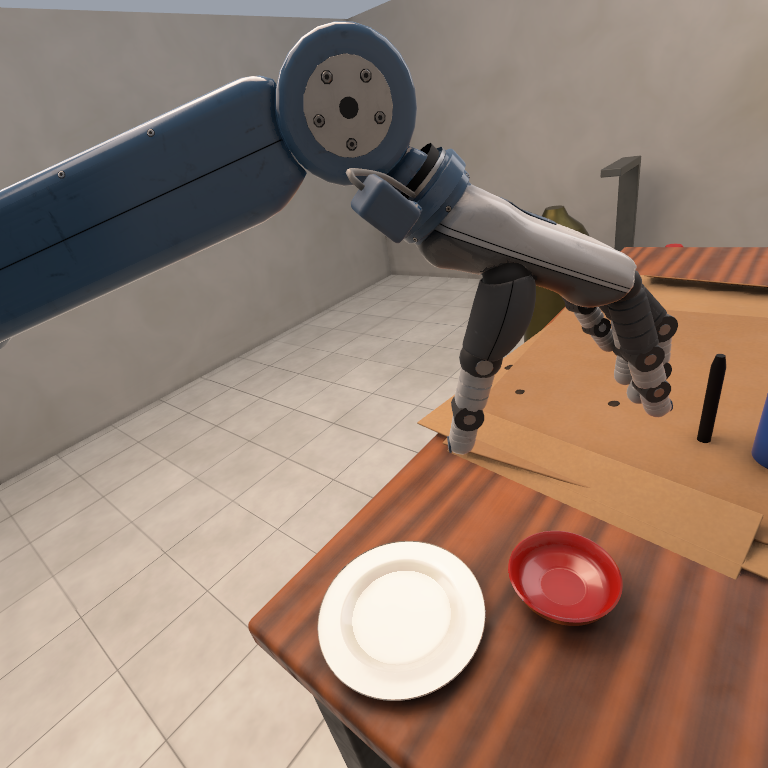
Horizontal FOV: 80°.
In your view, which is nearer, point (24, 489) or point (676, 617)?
point (676, 617)

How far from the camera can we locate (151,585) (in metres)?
1.55

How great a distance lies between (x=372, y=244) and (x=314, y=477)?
2694 millimetres

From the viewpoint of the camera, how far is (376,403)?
91.53 inches

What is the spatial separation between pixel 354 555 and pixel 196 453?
1.87 meters

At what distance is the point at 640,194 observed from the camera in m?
2.75

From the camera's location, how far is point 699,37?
2.27 metres

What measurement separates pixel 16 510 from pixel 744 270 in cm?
287.6

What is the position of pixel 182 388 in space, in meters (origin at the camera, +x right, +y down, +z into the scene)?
(-1.293, 0.029, 2.915)

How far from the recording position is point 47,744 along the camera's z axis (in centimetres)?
116.2

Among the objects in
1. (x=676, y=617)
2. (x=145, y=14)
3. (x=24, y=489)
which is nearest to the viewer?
(x=676, y=617)

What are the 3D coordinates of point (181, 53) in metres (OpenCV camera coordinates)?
(-1.142, -1.864, 2.561)

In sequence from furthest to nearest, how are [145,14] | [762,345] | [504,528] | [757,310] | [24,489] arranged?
[145,14] → [24,489] → [757,310] → [762,345] → [504,528]

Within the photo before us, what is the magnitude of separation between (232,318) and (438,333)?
4.625 feet

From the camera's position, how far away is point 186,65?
2.59m

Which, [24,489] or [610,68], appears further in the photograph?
[610,68]

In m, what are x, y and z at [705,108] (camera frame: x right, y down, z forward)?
(1.689, -1.447, 2.385)

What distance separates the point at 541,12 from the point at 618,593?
10.765ft

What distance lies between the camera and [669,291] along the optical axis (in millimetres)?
1044

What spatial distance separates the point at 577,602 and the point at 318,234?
345.9 cm

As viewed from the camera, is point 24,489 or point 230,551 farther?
point 24,489

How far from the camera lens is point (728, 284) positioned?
40.12 inches

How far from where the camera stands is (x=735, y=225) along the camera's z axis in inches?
99.98
